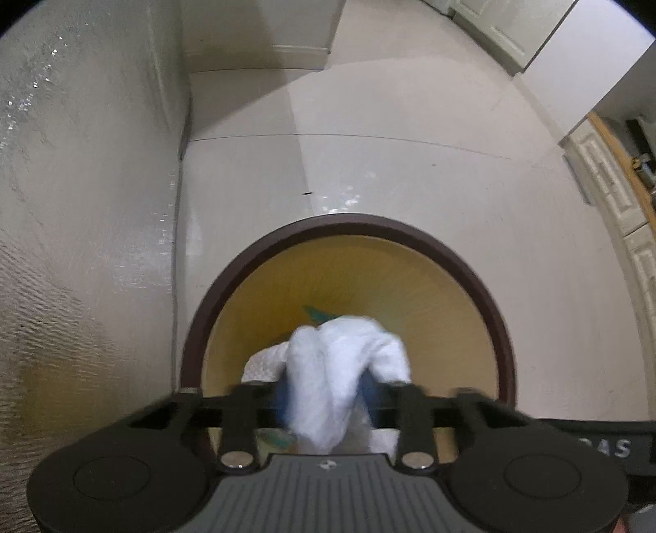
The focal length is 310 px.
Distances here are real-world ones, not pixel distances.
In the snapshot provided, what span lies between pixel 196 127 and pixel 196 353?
58.5cm

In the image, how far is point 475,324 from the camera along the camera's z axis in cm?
24.1

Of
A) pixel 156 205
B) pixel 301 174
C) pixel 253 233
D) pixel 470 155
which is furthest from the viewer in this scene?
pixel 470 155

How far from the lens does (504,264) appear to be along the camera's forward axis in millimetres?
594

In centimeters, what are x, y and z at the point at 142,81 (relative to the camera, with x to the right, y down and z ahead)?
(-23.0, -27.2, 25.6)

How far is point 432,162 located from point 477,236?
208 millimetres

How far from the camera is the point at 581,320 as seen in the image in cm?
61.5

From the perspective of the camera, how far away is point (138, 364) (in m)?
0.274

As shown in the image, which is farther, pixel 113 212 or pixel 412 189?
pixel 412 189

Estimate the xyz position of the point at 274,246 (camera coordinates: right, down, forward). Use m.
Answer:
(-0.035, -0.035, 0.199)

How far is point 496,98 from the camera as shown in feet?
2.960

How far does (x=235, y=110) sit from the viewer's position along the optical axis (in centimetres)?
57.6

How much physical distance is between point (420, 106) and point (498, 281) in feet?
1.780

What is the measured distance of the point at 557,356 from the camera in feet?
1.822

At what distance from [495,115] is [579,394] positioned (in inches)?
37.20

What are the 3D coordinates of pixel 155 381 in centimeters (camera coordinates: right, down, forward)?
(-20.5, 9.7, 31.6)

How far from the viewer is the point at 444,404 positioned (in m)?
0.091

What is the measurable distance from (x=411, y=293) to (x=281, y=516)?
0.843 feet

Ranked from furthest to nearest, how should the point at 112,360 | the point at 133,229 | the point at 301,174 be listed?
1. the point at 301,174
2. the point at 133,229
3. the point at 112,360

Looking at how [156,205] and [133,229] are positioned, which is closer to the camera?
[133,229]

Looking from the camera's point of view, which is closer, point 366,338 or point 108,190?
point 366,338

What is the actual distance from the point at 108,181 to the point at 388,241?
26.1cm

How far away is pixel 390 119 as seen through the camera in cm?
66.8
